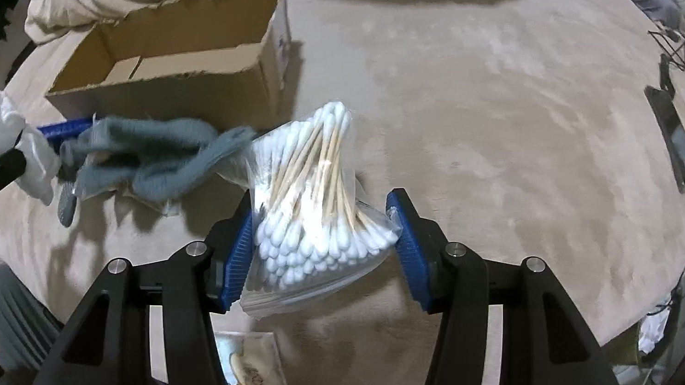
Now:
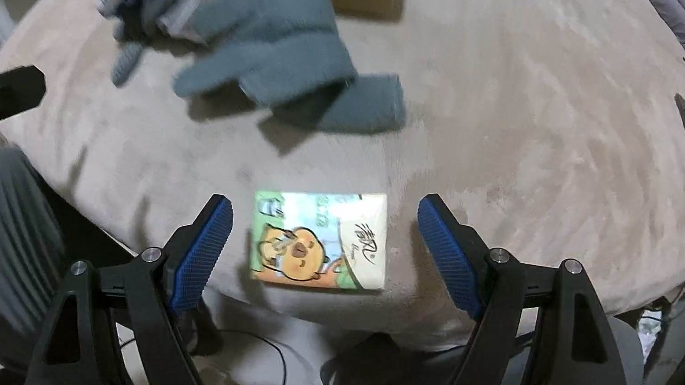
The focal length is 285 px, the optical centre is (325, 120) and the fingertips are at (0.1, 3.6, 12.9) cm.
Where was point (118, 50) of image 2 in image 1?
[59, 188]
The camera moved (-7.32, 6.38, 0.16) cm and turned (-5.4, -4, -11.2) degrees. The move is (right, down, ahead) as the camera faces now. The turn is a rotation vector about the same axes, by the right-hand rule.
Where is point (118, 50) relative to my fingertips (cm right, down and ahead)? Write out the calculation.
Match in image 1: (59, 188)
Lens distortion: too large to triangulate
Depth: about 21.6 cm
Right of the camera: about -20.0 cm
Down from the camera: about -6.8 cm
Offset = (right, down, depth) - fingertips = (-20.0, -6.8, 21.6) - (0.1, 3.6, 12.9) = (-20.1, -10.4, 8.7) cm
Between the fingers? no
